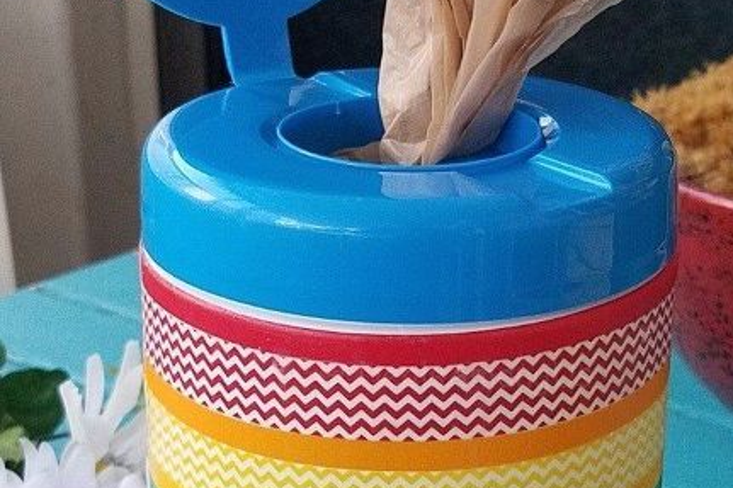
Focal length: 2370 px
(1) Work out how far the blue plastic lid near (403, 218) is from the camera's viewpoint. I need it in millimeters. Return JSON.
Solution: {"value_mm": 377}
(2) What's the range from the camera to pixel (397, 461) in millimeters? Return JSON.
Solution: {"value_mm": 385}
(3) I'm wondering how far the blue plastic lid near (403, 218) is from pixel (397, 461). I need it in millimeters. Return JSON.
Solution: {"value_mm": 40}
(4) From where this photo was taken, how far away is pixel (507, 39) in millimeters? Return JSON.
Solution: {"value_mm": 402}
(5) Using depth, how far is pixel (507, 39) from pixel (403, 388) in millimeters? Return JSON.
Solution: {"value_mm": 65}
(6) What distance is pixel (376, 198) from the camera at in millimeters? Return JSON.
Solution: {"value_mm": 382}
(7) how far away is pixel (403, 388) from the camera in this shot
I need it in millimeters. Return JSON.
Solution: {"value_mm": 381}
